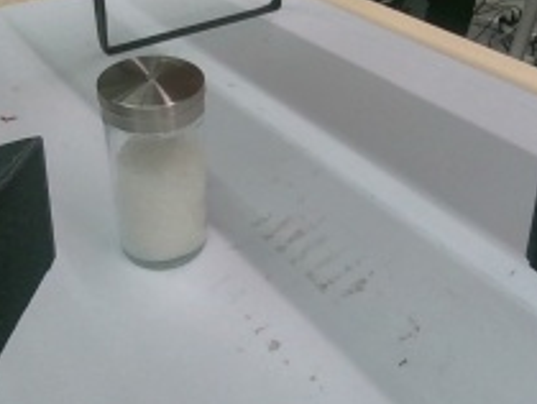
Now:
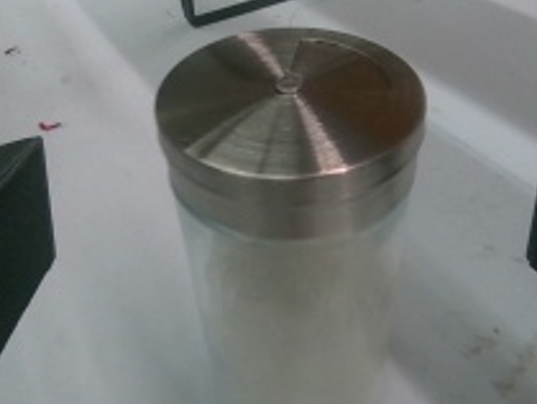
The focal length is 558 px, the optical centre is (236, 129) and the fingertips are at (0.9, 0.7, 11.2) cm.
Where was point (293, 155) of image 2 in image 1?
[154, 100]
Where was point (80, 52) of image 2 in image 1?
[23, 69]
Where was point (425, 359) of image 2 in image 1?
[231, 227]
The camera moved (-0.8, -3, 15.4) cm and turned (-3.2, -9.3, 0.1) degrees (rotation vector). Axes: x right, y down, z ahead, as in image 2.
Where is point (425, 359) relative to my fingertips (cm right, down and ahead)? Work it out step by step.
In image 1: (231, 227)
Lens distortion: small
Without the rotation = (231, 227) rotated by (3.2, 9.3, -0.1) degrees = (322, 196)
Shift in y = 196 - 359 = -163 px
Pixels from centre = 196 - 129 = 67 px
Depth = (focal length * move down - pixels from centre * move ahead) / shift = (558 * (-3) - 67 * 15.4) / (-163) = (-1674 - 1031.8) / (-163) = -2705.8 / (-163) = 16.6 cm
Right of the camera = (x - centre x) * depth / focal length = (425 - 236) * 16.6 / 558 = 5.6 cm
Down from the camera = (y - centre y) * depth / focal length = (359 - 129) * 16.6 / 558 = 6.8 cm
Offset = (right, down, depth) - fingertips = (5.6, 6.8, 16.6) - (0.9, 0.7, 11.2) = (4.7, 6.1, 5.4) cm
Is that point where the fingertips would close? no
